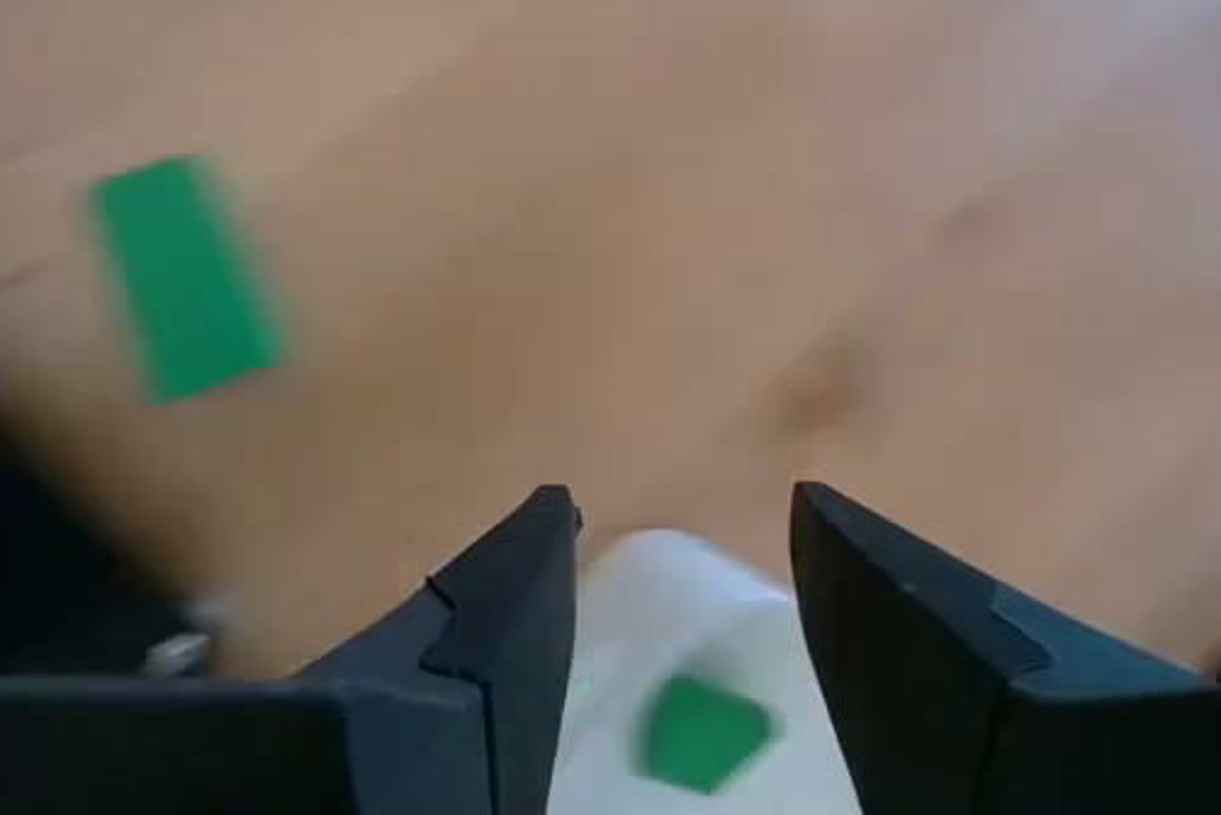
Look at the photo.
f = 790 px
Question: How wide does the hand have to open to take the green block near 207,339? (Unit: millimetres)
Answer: ~32 millimetres

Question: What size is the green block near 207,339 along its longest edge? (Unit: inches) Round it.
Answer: ~2 inches

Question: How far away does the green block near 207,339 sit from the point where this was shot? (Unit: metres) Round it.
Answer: ~0.22 metres

